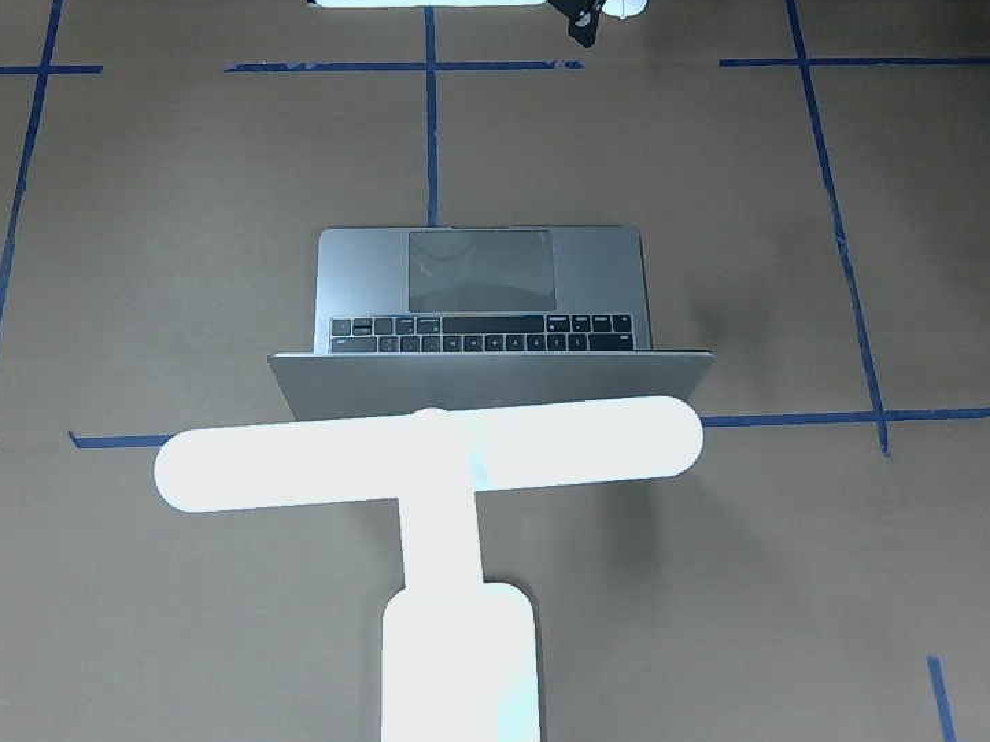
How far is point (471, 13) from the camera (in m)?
1.029
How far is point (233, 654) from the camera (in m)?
0.752
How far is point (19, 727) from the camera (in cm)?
72.6
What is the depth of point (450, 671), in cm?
43.1
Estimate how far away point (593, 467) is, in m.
0.479
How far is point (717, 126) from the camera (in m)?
0.980
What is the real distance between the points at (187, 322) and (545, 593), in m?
0.402
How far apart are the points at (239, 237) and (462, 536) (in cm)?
54.4
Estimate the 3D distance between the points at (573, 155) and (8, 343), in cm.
56.0
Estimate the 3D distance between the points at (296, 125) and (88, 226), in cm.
22.4
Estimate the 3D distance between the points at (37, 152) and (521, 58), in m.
0.497
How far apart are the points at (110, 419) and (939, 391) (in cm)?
74.9
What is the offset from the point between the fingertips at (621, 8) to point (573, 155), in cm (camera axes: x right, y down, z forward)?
-1.7, 6.8, 24.8
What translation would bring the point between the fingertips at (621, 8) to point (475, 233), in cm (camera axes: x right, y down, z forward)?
-11.6, 15.2, 19.6
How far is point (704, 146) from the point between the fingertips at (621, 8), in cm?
28.7
